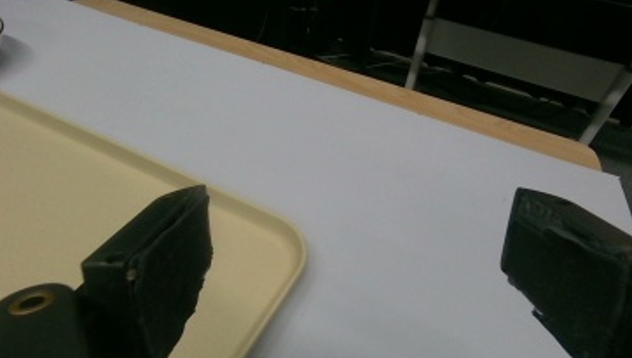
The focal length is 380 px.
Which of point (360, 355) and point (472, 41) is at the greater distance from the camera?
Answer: point (472, 41)
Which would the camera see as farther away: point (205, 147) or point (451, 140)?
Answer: point (451, 140)
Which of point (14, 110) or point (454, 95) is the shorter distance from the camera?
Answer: point (14, 110)
